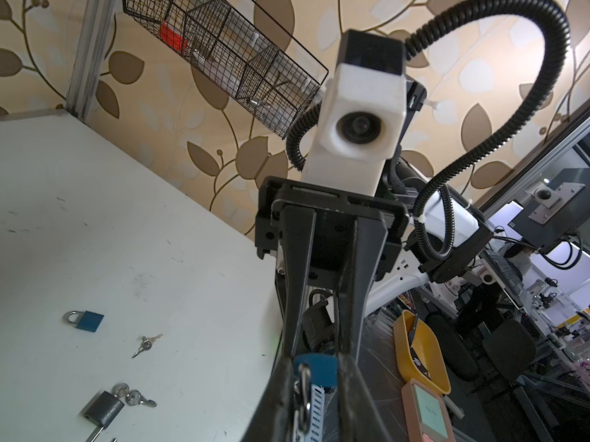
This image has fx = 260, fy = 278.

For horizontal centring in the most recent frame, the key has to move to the right.
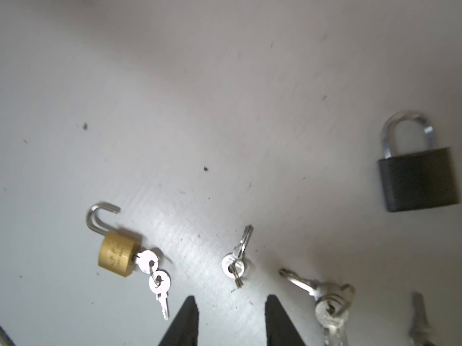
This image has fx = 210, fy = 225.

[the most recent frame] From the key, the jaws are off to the right as seen in the photo.
